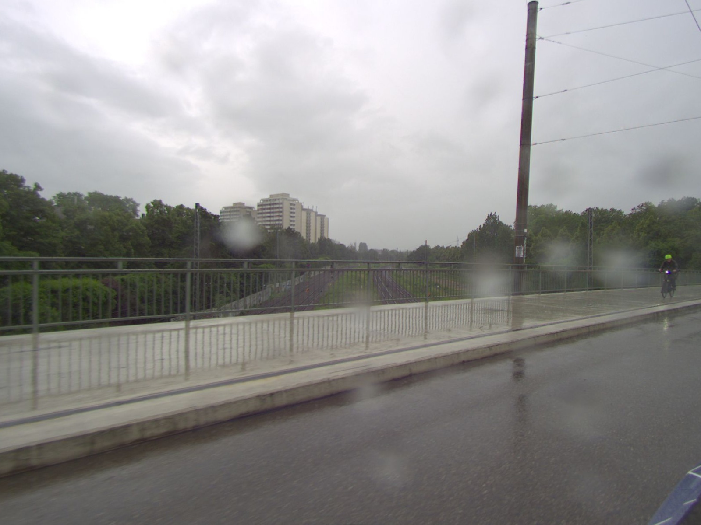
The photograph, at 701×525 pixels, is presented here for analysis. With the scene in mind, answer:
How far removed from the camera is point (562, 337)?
866 cm

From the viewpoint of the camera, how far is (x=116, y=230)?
64484 mm

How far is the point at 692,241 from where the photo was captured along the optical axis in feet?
208

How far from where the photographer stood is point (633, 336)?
351 inches

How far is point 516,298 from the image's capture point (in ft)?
49.8

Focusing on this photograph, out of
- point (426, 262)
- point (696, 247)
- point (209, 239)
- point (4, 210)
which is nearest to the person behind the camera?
point (426, 262)

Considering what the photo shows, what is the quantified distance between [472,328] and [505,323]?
120cm

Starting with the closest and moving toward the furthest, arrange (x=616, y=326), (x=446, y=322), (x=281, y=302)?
(x=446, y=322), (x=281, y=302), (x=616, y=326)

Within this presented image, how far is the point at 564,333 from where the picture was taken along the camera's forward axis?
8770 mm

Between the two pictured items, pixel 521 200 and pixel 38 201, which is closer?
pixel 521 200

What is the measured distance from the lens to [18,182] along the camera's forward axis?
4259 centimetres

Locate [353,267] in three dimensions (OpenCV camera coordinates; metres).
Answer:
(0.09, 0.13, 11.16)

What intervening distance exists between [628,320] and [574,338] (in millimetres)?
3477

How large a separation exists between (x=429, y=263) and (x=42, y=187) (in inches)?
1853

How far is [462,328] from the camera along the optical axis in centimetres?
831

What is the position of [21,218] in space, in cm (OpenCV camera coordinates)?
(-3207, -413, 4261)

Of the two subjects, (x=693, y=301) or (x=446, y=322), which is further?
(x=693, y=301)

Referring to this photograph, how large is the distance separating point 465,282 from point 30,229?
45.8 m

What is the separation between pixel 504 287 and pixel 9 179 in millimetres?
48159

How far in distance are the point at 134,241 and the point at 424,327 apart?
63.7m

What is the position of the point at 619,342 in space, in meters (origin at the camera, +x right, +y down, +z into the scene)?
(5.11, 1.46, 8.25)

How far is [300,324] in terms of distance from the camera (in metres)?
8.30

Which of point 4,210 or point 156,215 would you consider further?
point 156,215
